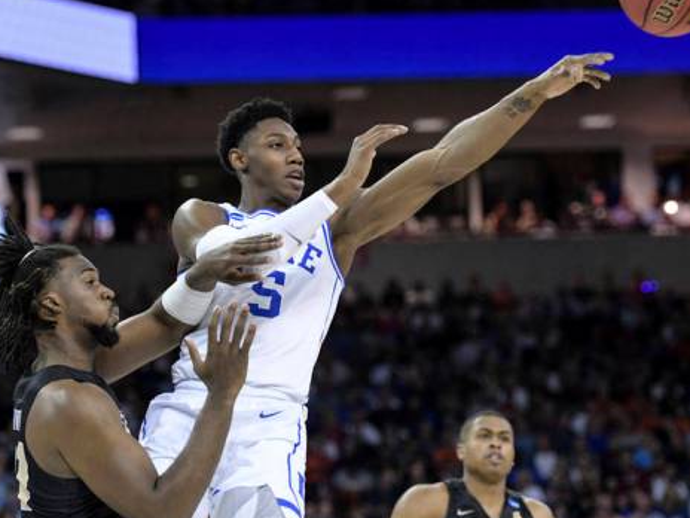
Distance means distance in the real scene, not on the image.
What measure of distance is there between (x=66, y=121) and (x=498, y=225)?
6.81 meters

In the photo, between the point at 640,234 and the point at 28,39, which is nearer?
the point at 28,39

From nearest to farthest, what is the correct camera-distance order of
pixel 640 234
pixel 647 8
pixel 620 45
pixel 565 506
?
pixel 647 8 < pixel 565 506 < pixel 620 45 < pixel 640 234

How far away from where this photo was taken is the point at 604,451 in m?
18.0

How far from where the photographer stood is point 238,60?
791 inches

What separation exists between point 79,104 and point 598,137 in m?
8.69

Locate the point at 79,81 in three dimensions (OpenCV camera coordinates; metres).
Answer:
(-3.39, -2.27, 20.13)

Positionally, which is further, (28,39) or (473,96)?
(473,96)

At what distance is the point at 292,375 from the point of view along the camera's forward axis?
558 cm

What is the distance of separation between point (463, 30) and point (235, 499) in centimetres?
1562

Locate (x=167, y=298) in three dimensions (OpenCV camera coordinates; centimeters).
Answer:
(-62, 14, 549)

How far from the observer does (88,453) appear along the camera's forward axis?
15.4ft

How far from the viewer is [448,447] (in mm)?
18206

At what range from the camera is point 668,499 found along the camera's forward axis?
54.7 feet

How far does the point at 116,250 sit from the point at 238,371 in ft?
64.2

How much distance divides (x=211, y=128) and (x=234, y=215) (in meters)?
19.6

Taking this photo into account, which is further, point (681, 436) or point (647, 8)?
point (681, 436)

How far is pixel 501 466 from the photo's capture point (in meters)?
7.69

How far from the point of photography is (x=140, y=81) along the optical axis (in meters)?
20.0

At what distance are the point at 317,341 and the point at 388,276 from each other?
60.1 feet

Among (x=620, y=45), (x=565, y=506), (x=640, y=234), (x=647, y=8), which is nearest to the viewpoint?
(x=647, y=8)

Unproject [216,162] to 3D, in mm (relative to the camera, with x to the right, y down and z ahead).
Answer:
(-2102, -1567, 25747)

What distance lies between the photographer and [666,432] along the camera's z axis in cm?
1857
